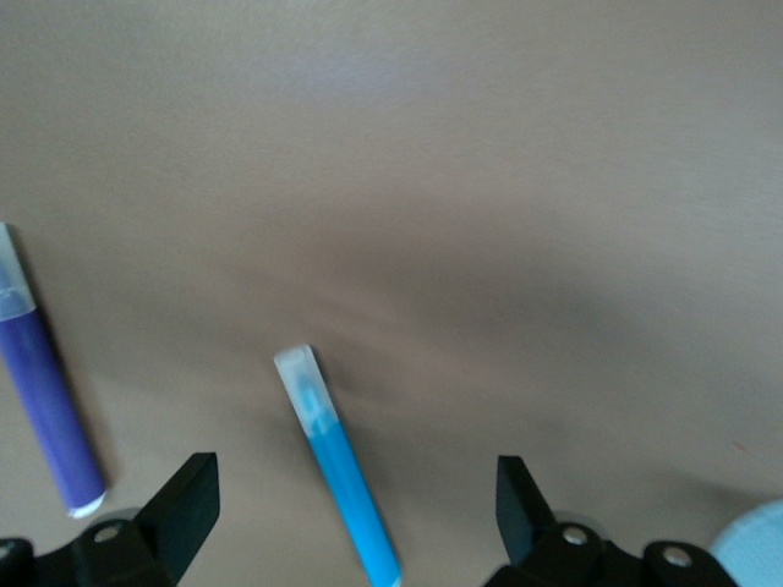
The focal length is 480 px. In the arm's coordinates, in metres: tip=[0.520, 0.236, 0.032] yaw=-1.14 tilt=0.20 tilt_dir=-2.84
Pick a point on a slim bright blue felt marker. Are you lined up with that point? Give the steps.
Slim bright blue felt marker: at (337, 465)
Where the gripper would land: (370, 406)
Gap right in the image ≈ -0.014 m
Gap up in the image ≈ -0.024 m
Image right, in the arm's axes = (cos(yaw), sin(yaw)) = (cos(-1.14), sin(-1.14)) = (0.418, -0.909)
Image up, in the arm's axes = (-sin(yaw), cos(yaw)) = (0.909, 0.418)
Move = gap right × image right + gap up × image up = -0.014 × (0.418, -0.909) + (-0.024) × (0.909, 0.418) = (-0.028, 0.003) m
New position = tip + move = (0.520, 0.236) + (-0.028, 0.003) = (0.492, 0.239) m
Length of the move = √((-0.028)² + 0.003²) = 0.028 m
Lined up (within 0.02 m)? 0.028 ≥ 0.02, so no
